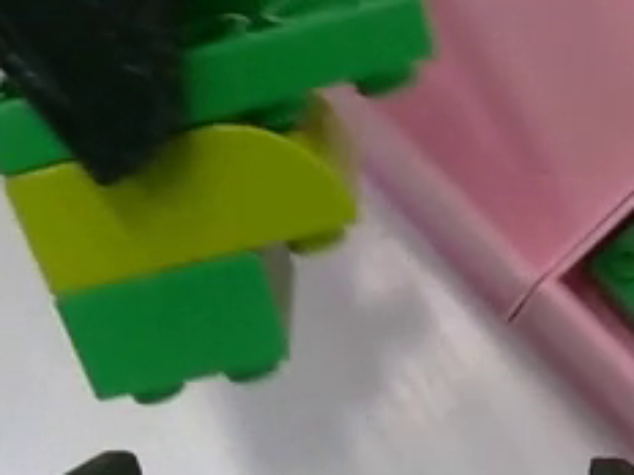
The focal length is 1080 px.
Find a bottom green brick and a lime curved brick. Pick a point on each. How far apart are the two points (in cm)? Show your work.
Bottom green brick: pixel (154, 334), depth ~ 16.2 cm
Lime curved brick: pixel (222, 192), depth ~ 15.1 cm
Offset across the image ~ 2.3 cm
Depth offset = 16.2 - 15.1 = 1.1 cm
Total distance = sqrt(offset across the image**2 + depth offset**2) = sqrt(2.3**2 + 1.1**2) = 2.5 cm
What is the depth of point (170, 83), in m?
0.139
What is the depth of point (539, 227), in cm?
33.1
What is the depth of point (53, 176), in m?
0.149
